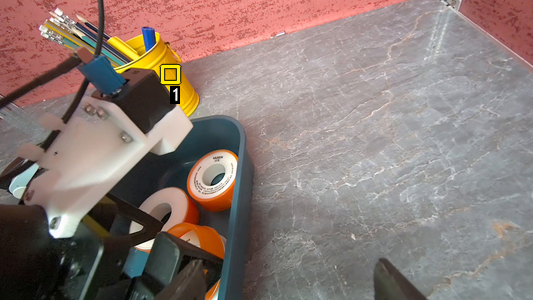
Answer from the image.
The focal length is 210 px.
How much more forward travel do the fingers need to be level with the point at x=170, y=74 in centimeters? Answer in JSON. {"value_cm": 29.5}
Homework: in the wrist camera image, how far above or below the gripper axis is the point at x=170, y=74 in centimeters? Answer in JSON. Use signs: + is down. {"down_cm": -3.8}
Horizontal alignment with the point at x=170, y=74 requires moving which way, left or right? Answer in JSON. {"value": "left"}
